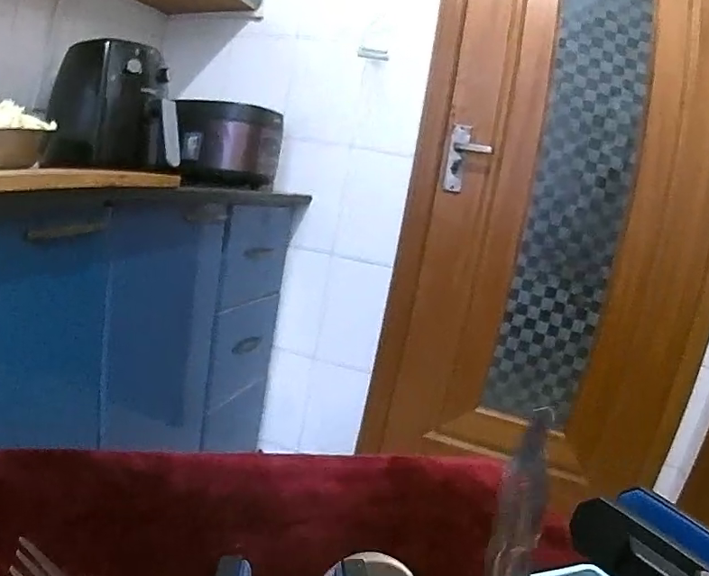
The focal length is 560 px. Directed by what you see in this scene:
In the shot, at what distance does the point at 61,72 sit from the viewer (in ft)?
3.215

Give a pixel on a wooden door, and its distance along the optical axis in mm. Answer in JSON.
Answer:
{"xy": [572, 174], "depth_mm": 1350}

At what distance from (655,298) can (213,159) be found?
3.765 ft

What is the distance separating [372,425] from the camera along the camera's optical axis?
154.4 centimetres

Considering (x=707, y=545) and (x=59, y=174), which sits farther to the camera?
(x=59, y=174)

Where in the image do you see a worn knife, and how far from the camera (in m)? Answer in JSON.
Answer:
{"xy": [518, 534], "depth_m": 0.166}

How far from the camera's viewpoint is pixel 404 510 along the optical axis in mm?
405

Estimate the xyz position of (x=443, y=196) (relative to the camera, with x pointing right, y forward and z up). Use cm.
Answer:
(22.8, 142.4, 24.1)

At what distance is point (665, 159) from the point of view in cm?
127.1

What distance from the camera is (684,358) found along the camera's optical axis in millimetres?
1308

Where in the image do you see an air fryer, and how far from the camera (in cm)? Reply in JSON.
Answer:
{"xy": [112, 102], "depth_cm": 97.5}

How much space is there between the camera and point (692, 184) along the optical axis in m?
1.257

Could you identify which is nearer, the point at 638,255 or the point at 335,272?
the point at 638,255

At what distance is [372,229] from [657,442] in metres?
0.971

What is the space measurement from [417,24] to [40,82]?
942 mm

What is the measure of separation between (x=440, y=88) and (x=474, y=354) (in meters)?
0.708

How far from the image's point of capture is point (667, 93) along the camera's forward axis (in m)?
1.244

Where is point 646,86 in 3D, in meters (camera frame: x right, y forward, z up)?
(0.762, 1.269, 0.574)

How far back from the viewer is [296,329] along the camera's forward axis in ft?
5.135
